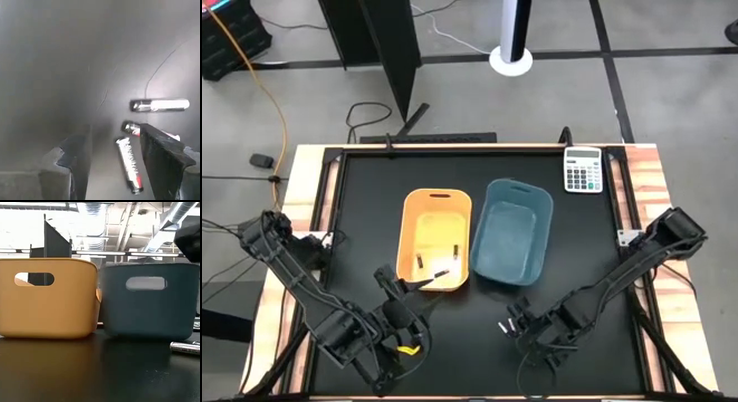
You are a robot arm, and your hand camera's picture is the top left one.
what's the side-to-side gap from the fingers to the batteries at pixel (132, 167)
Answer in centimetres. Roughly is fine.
2 centimetres to the right
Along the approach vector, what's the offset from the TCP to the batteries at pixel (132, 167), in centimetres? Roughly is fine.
2 centimetres
